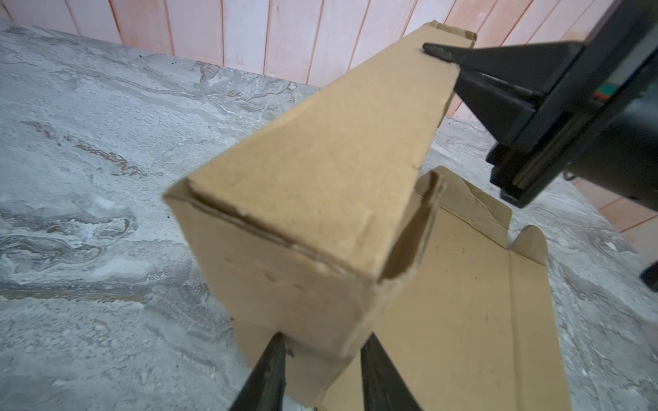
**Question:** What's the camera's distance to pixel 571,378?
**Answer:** 0.234 metres

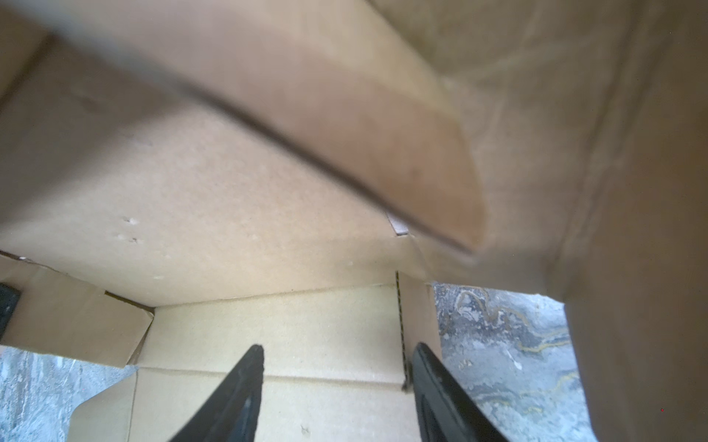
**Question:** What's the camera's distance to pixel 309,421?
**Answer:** 0.142 metres

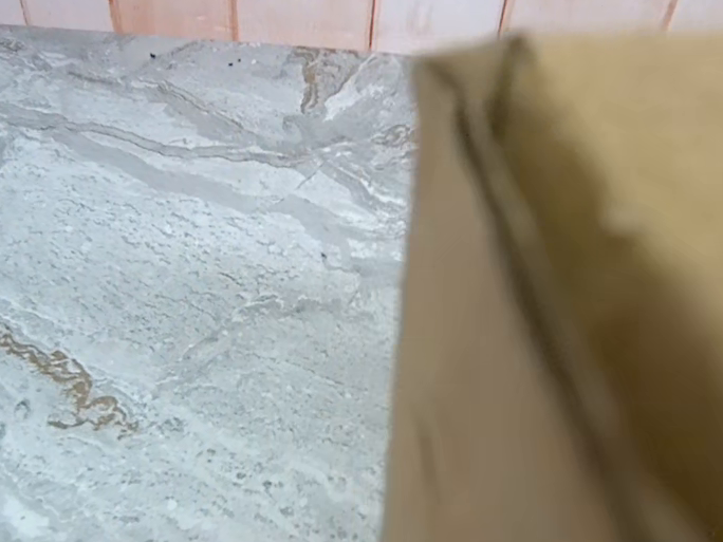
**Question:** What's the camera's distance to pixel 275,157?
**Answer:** 0.313 metres

